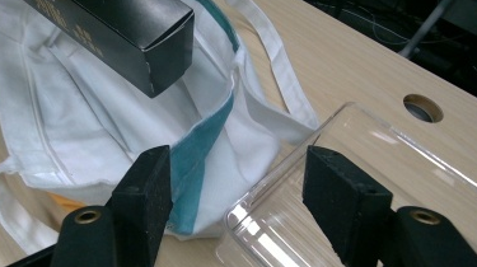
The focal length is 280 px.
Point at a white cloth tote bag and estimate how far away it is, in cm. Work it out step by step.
Location: (80, 121)
Opposite edges: (1, 126), (304, 97)
Size in pixels = sqrt((304 - 1)**2 + (126 - 97)**2) = 304 px
Real size ~ 29.3 cm
Depth = focal length * real size / size in pixels = 280 * 29.3 / 304 = 27.0 cm
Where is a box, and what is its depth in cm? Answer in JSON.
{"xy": [132, 29], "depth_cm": 17.7}
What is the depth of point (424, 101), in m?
0.37
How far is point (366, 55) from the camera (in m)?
0.41
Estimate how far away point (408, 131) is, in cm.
32.6
